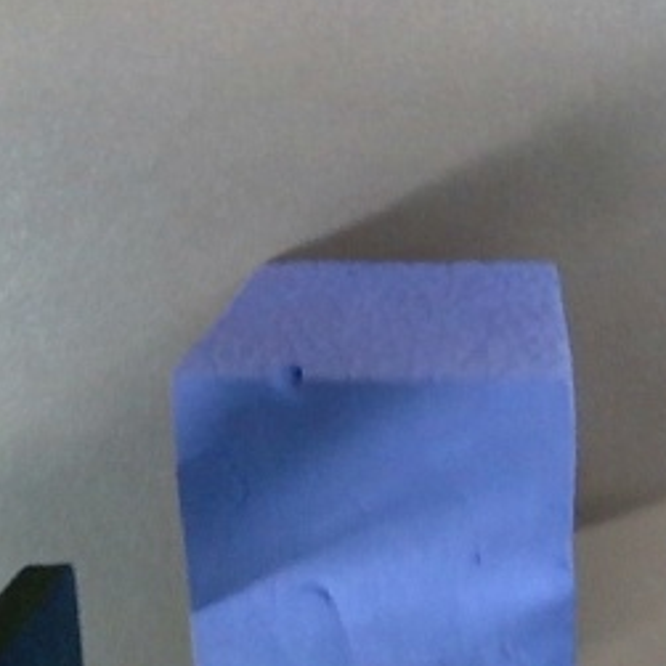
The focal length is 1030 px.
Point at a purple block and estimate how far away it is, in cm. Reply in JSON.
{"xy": [372, 409], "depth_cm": 14.6}
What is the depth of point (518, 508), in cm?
14.8
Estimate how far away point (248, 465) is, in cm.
15.0
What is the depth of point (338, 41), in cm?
19.4
